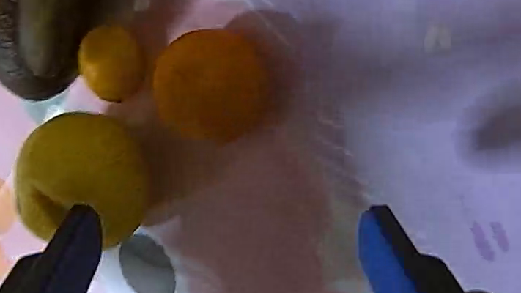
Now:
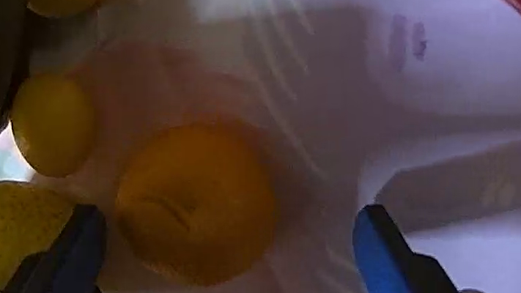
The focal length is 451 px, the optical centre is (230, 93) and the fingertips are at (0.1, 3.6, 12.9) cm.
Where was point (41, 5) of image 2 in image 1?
out of view
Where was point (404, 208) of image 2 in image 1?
[363, 71]
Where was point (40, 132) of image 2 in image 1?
[101, 65]
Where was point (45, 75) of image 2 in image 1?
[102, 26]
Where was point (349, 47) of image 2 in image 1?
out of view
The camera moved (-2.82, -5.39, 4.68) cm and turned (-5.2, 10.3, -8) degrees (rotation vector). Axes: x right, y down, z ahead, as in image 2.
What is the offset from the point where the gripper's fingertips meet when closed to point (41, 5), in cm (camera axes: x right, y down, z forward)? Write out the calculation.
In image 1: out of view, so can't triangulate
Depth by eye ≈ 13.4 cm
Right of the camera ≈ -6.1 cm
Down from the camera ≈ -2.8 cm
From the fingertips = (right, down, depth) - fingertips = (-6.1, -2.8, 13.4) - (0.1, 3.6, 12.9) = (-6.2, -6.4, 0.5) cm
Would the fingertips close on that exact spot? no
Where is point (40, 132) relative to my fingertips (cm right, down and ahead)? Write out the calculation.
In image 1: (101, 65)
Lens distortion: large, but it has little effect on this depth
Corrected for the turn = (101, 65) rotated by (5.2, -10.3, 8) degrees = (14, -5)
Shift in y = -5 - 132 = -137 px
Pixels from centre = -5 - 93 = -98 px
Depth = (focal length × move down - pixels from centre × move ahead) / shift = (451 × (-5.39) - (-98) × 4.68) / (-137) = (-2430.89 - (-458.64)) / (-137) = -1972.25 / (-137) = 14.4 cm
Right of the camera ≈ -6.5 cm
Down from the camera ≈ 1.4 cm
From the fingertips = (right, down, depth) - fingertips = (-6.5, 1.4, 14.4) - (0.1, 3.6, 12.9) = (-6.6, -2.2, 1.5) cm
Would the fingertips close on that exact spot? no
